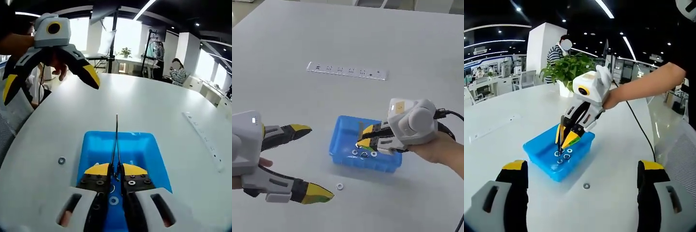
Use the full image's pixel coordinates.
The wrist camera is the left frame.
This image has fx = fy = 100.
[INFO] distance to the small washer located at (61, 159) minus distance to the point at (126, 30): -101.7 inches.
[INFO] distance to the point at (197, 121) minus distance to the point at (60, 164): 7.0 inches.
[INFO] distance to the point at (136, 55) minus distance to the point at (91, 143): 121.8 inches.
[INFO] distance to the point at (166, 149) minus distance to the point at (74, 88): -8.7 inches.
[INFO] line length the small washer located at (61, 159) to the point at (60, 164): 0.4 inches.
